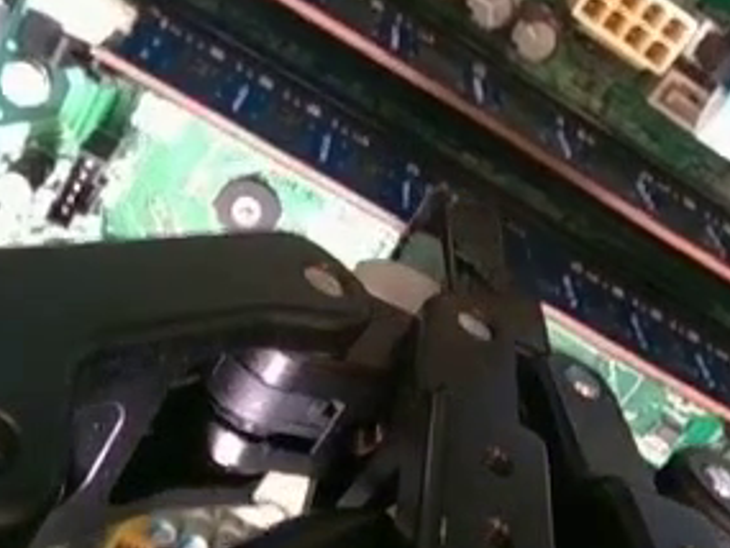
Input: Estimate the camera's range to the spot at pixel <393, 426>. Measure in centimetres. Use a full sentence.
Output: The distance from the camera to the spot at pixel <393, 426> is 10.3 centimetres.
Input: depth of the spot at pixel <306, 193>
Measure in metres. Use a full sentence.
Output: From where the picture was taken, the spot at pixel <306, 193> is about 0.186 metres away.
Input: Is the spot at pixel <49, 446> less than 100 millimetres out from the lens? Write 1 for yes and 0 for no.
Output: 1
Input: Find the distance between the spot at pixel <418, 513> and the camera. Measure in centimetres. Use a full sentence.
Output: From the lens, the spot at pixel <418, 513> is about 8.1 centimetres away.
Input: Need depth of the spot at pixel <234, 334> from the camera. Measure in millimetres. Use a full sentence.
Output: Seen from the camera, the spot at pixel <234, 334> lies at a depth of 99 millimetres.
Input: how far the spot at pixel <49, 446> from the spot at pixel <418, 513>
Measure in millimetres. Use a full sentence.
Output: The estimated distance from the spot at pixel <418, 513> to the spot at pixel <49, 446> is 29 millimetres.
